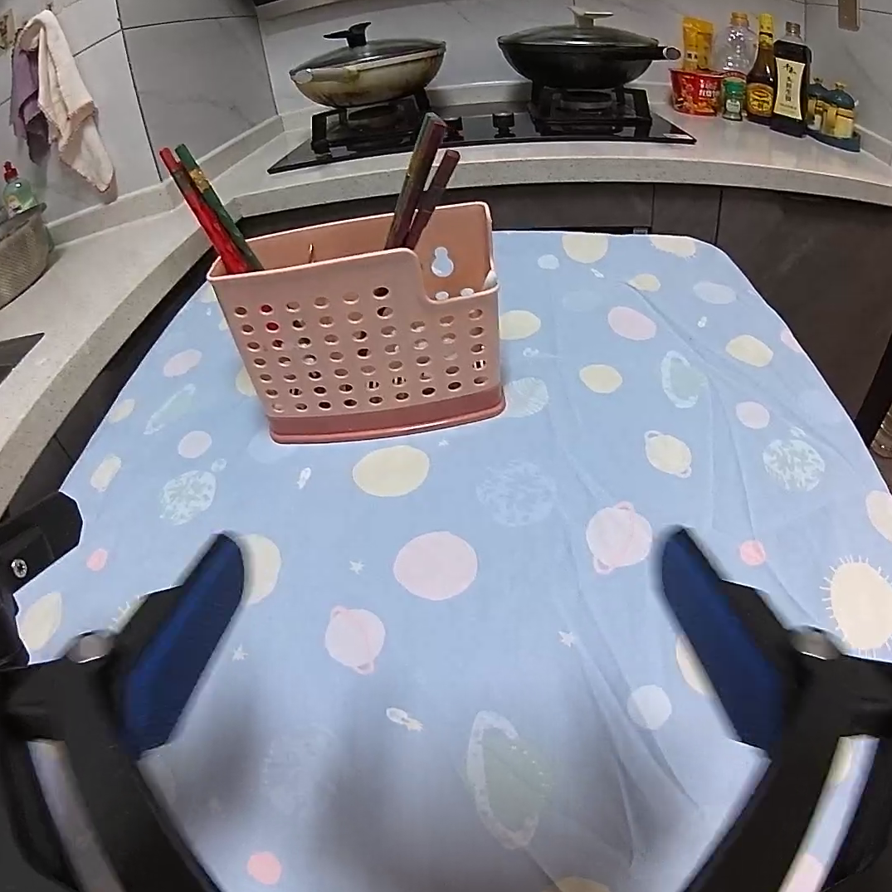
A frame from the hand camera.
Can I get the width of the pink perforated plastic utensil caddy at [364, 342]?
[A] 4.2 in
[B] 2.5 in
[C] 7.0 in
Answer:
C
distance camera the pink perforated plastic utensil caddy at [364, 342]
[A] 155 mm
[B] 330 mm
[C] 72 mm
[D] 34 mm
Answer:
B
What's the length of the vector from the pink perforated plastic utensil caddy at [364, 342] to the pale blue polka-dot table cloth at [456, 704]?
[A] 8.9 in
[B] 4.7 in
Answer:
A
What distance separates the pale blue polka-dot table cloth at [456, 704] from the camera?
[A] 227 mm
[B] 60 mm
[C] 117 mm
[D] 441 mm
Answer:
A
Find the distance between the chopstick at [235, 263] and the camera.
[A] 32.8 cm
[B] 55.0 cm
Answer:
A
